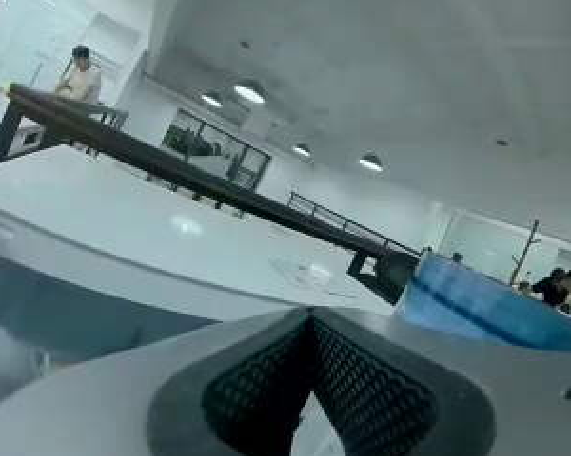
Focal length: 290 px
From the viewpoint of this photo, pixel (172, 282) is 0.186 meters away.
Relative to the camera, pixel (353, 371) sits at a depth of 0.090 meters.
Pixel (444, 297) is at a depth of 0.105 meters.
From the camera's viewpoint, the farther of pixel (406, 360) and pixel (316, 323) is pixel (316, 323).
